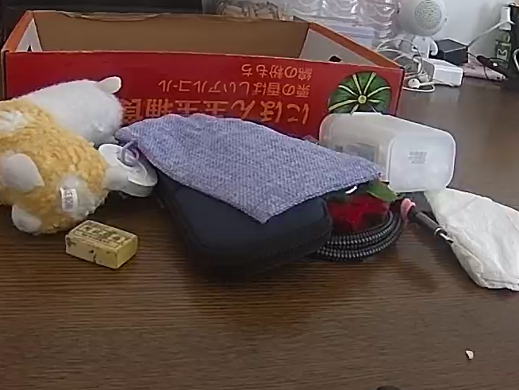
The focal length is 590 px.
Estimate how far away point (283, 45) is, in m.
0.654
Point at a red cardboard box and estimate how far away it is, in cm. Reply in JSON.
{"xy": [286, 75], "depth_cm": 44.5}
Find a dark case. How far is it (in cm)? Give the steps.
Location: (224, 241)
Endpoints: (174, 222), (323, 244)
Size in the image = sqrt((323 - 174)^2 + (244 - 222)^2) = 151 px
Physical size ≈ 7.6 cm
Distance from the camera = focal length * physical size / size in the image = 590 * 7.6 / 151 = 29.7 cm
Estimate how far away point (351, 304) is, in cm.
28.2
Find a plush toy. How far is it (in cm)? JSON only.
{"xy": [30, 154], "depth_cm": 29.2}
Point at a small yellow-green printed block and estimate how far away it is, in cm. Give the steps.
Location: (101, 244)
Endpoints: (68, 232), (134, 255)
Size in the image = sqrt((134 - 68)^2 + (255 - 232)^2) = 70 px
Physical size ≈ 3.6 cm
Distance from the camera = focal length * physical size / size in the image = 590 * 3.6 / 70 = 30.3 cm
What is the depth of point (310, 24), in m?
0.644
